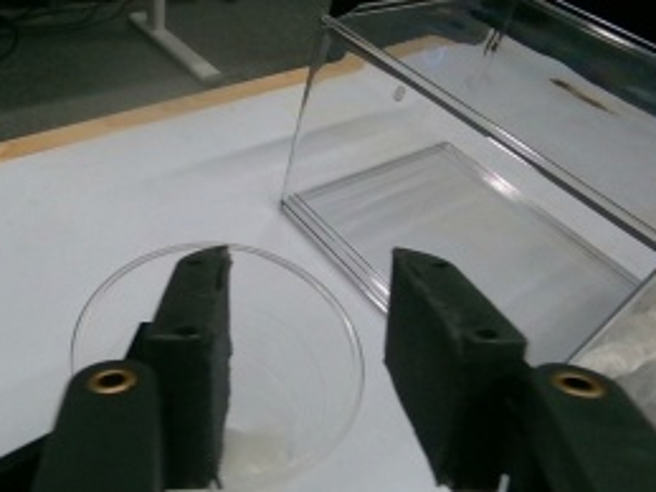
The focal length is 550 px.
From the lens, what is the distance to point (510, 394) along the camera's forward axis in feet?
0.252

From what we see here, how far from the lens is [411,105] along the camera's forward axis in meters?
0.223

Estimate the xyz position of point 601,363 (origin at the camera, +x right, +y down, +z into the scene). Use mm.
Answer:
(94, 41, 204)

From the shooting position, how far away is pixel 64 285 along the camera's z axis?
242 mm

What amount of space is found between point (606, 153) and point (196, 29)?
71.99 inches

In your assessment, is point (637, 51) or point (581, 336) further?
point (637, 51)

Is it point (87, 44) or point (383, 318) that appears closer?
point (383, 318)

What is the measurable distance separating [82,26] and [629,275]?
1908 mm

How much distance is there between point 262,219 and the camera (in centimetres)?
30.6

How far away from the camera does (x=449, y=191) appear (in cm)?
22.5

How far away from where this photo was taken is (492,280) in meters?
0.226

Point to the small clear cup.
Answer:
(287,371)

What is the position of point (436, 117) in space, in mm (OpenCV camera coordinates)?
(40, -48, 217)

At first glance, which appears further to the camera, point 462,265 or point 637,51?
point 637,51

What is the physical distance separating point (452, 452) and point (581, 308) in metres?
0.140

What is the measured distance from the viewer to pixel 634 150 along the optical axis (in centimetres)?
32.4

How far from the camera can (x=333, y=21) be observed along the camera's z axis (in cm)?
24.0

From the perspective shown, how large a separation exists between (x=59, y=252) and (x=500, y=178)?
199 millimetres
